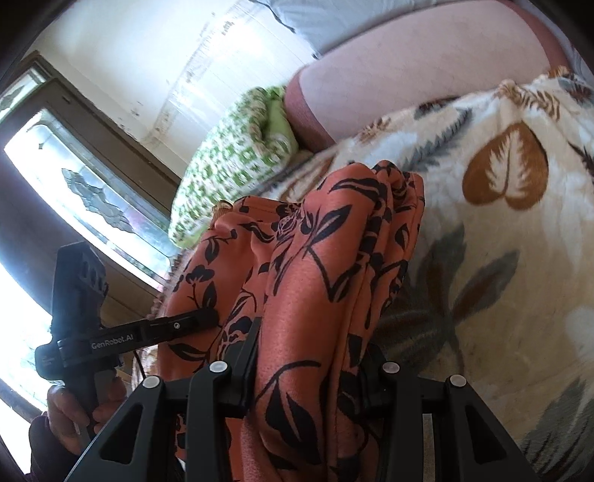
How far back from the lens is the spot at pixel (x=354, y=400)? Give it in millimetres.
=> I'd estimate 63 mm.
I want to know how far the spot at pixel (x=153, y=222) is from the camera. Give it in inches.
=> Approximately 41.5 in.
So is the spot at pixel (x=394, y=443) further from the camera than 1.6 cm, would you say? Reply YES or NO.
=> YES
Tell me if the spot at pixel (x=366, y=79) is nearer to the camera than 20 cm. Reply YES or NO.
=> NO
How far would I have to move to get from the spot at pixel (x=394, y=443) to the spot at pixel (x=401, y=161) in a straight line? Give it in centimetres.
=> Approximately 33.0 cm.
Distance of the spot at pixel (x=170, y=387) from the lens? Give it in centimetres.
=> It's about 6.2 cm away.
